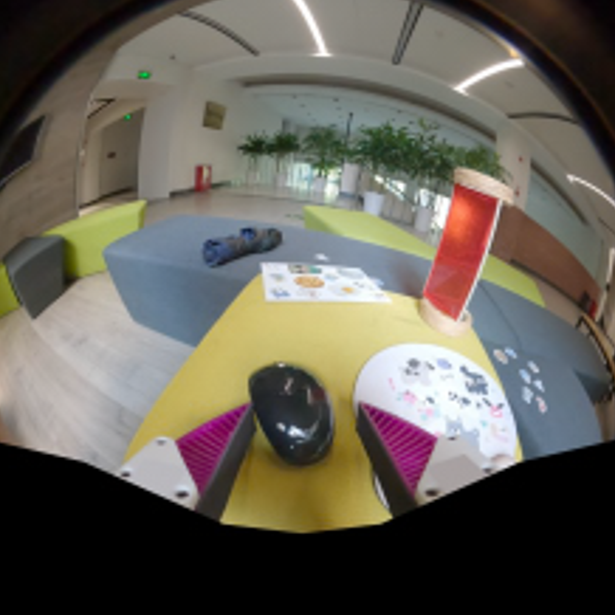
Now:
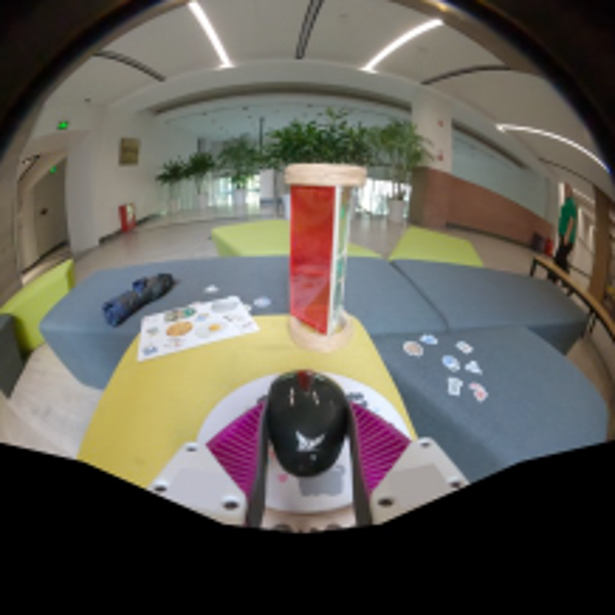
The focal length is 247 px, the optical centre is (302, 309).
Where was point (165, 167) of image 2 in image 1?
[248, 139]
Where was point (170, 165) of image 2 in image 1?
[254, 138]
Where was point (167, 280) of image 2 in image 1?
[276, 237]
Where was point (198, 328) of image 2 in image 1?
[331, 286]
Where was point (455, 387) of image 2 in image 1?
[527, 396]
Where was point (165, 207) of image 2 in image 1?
[241, 177]
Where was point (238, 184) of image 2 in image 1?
[320, 172]
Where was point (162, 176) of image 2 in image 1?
[244, 147]
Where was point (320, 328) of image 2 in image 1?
[452, 315]
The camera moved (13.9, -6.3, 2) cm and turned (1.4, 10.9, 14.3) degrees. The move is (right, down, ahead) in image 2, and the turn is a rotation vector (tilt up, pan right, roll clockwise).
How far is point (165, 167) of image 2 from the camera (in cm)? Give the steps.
Match in image 1: (248, 139)
Lens distortion: too large to triangulate
Depth by eye: about 489.2 cm
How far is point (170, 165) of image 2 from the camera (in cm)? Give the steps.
Match in image 1: (254, 138)
Lens distortion: too large to triangulate
Depth by eye: about 498.1 cm
